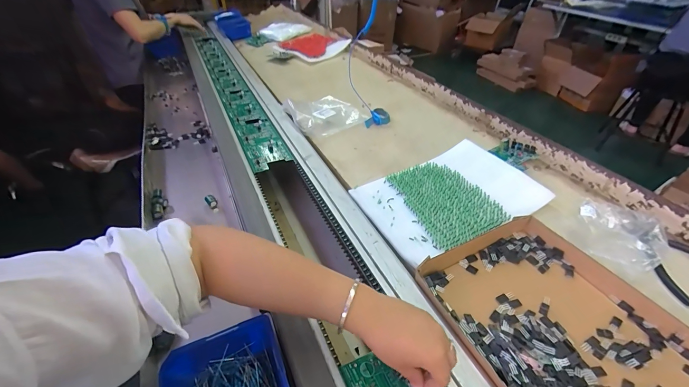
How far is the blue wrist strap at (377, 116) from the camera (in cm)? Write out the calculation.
Edges: (364, 121), (390, 121)
Real size ≈ 6.8 cm
Apparent size = 390 - 364 = 26 px
Focal length ≈ 310 px
Depth = focal length * real size / apparent size = 310 * 6.8 / 26 = 81.1 cm
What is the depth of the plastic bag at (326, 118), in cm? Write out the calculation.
Edges: (294, 122), (369, 115)
Real size ≈ 20.9 cm
Apparent size = sqrt((369 - 294)^2 + (122 - 115)^2) = 75 px
Depth = focal length * real size / apparent size = 310 * 20.9 / 75 = 86.4 cm
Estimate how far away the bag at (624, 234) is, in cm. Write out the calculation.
Edges: (580, 218), (669, 247)
Real size ≈ 14.0 cm
Apparent size = sqrt((669 - 580)^2 + (247 - 218)^2) = 94 px
Depth = focal length * real size / apparent size = 310 * 14.0 / 94 = 46.2 cm
